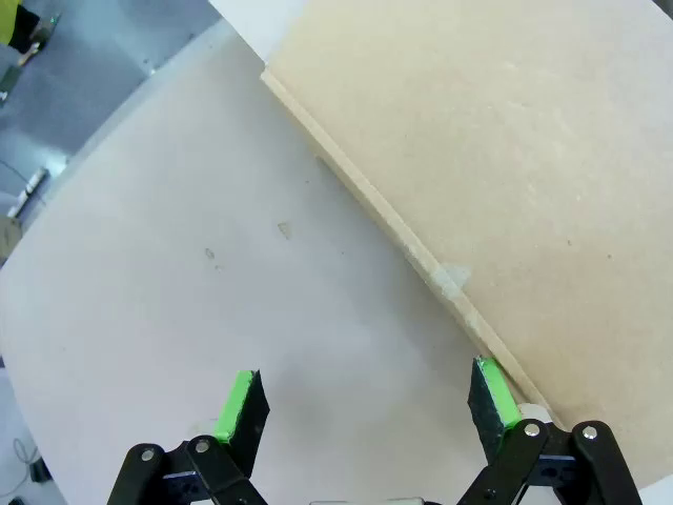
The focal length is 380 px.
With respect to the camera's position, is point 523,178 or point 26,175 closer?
point 523,178

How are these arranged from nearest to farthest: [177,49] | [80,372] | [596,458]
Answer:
[596,458] < [80,372] < [177,49]

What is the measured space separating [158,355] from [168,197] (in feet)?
0.41

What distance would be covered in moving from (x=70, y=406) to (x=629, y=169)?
427 mm

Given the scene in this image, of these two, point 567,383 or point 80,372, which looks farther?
point 80,372

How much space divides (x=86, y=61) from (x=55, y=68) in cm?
28.1

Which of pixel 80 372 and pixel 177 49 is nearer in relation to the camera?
pixel 80 372

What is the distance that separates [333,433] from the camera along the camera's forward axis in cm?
23.5

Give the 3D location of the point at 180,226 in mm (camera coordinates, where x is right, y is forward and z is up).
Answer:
(-119, 275, 24)

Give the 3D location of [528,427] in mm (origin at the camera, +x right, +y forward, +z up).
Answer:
(52, 88, -46)

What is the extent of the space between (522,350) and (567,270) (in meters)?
0.03

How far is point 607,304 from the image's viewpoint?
101 millimetres

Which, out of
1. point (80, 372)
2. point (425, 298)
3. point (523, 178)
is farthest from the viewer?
point (80, 372)

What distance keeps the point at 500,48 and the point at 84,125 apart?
1.79 m

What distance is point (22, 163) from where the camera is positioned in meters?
1.43

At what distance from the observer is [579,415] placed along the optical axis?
0.11m

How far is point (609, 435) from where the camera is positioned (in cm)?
7.8

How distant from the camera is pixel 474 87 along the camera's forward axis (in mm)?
111

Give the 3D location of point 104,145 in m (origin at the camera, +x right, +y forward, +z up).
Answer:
(-0.222, 0.307, 0.107)

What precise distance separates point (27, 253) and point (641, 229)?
1.592ft

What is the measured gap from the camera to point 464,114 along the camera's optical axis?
4.55 inches

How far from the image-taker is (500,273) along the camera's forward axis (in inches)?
4.75

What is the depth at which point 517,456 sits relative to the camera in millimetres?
77
